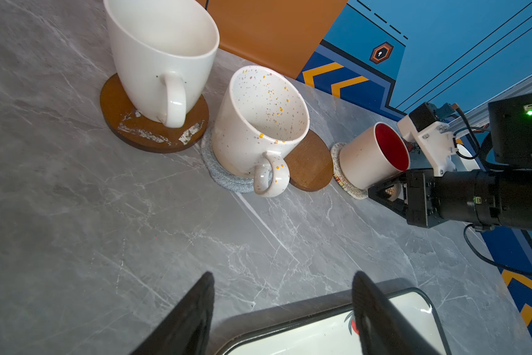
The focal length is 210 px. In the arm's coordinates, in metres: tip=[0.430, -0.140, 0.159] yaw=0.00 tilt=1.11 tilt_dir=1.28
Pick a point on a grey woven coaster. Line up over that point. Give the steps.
Grey woven coaster: pixel (220, 179)
Spot straight below the gripper: (206, 298)
Offset right in the picture ≈ -0.008 m, after correcting for the viewing angle (in raw pixels, the point is right of the landing spot)
Offset up in the picture ≈ 0.114 m
Picture right, in the arm's axes = (cos(yaw), sin(yaw)) = (cos(0.00), sin(0.00)) = (1.000, 0.000)
Picture up, in the arm's axes = (-sin(yaw), cos(yaw)) = (0.000, 1.000)
Move = offset right * picture right + offset up * picture up = -0.008 * (1.000, 0.000) + 0.114 * (0.000, 1.000) = (-0.008, 0.114) m
Goal = tip + move = (0.430, -0.140) + (-0.008, 0.114) = (0.422, -0.026) m
Distance to move = sqrt((-0.008)^2 + 0.114^2) = 0.114 m
Already lined up (within 0.02 m)? 0.114 >= 0.02, so no
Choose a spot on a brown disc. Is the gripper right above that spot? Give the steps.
Brown disc: pixel (133, 128)
Spot straight below the gripper: (206, 298)
Offset right in the picture ≈ -0.105 m
Offset up in the picture ≈ 0.142 m
Picture right, in the arm's axes = (cos(yaw), sin(yaw)) = (cos(0.00), sin(0.00)) = (1.000, 0.000)
Picture up, in the arm's axes = (-sin(yaw), cos(yaw)) = (0.000, 1.000)
Move = offset right * picture right + offset up * picture up = -0.105 * (1.000, 0.000) + 0.142 * (0.000, 1.000) = (-0.105, 0.142) m
Goal = tip + move = (0.430, -0.140) + (-0.105, 0.142) = (0.325, 0.002) m
Distance to move = sqrt((-0.105)^2 + 0.142^2) = 0.177 m
Lined up (within 0.02 m)? 0.177 >= 0.02, so no
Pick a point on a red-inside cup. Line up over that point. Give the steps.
Red-inside cup: pixel (371, 158)
Spot straight below the gripper: (206, 298)
Offset right in the picture ≈ 0.194 m
Offset up in the picture ≈ 0.170 m
Picture right, in the arm's axes = (cos(yaw), sin(yaw)) = (cos(0.00), sin(0.00)) = (1.000, 0.000)
Picture up, in the arm's axes = (-sin(yaw), cos(yaw)) = (0.000, 1.000)
Move = offset right * picture right + offset up * picture up = 0.194 * (1.000, 0.000) + 0.170 * (0.000, 1.000) = (0.194, 0.170) m
Goal = tip + move = (0.430, -0.140) + (0.194, 0.170) = (0.624, 0.030) m
Distance to move = sqrt(0.194^2 + 0.170^2) = 0.258 m
Already lined up (within 0.02 m)? 0.258 >= 0.02, so no
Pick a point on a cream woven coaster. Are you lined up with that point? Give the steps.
Cream woven coaster: pixel (340, 177)
Spot straight below the gripper: (206, 298)
Offset right in the picture ≈ 0.190 m
Offset up in the picture ≈ 0.169 m
Picture right, in the arm's axes = (cos(yaw), sin(yaw)) = (cos(0.00), sin(0.00)) = (1.000, 0.000)
Picture up, in the arm's axes = (-sin(yaw), cos(yaw)) = (0.000, 1.000)
Move = offset right * picture right + offset up * picture up = 0.190 * (1.000, 0.000) + 0.169 * (0.000, 1.000) = (0.190, 0.169) m
Goal = tip + move = (0.430, -0.140) + (0.190, 0.169) = (0.620, 0.029) m
Distance to move = sqrt(0.190^2 + 0.169^2) = 0.254 m
Lined up (within 0.02 m)? 0.254 >= 0.02, so no
